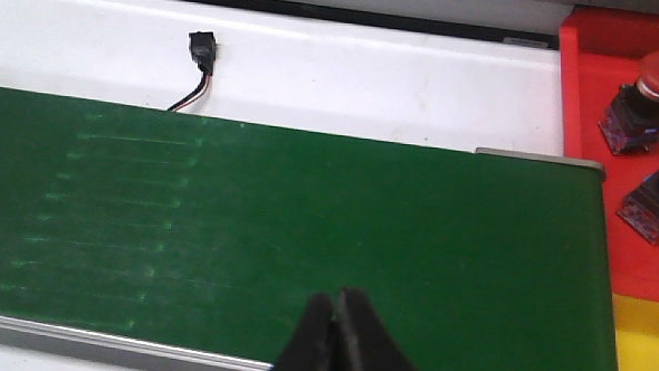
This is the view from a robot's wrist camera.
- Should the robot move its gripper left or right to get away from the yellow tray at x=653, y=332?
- Left
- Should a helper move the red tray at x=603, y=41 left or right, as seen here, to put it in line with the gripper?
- Left
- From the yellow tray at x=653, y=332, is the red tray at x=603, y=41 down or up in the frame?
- Up
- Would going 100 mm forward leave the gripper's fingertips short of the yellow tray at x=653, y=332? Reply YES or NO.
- YES
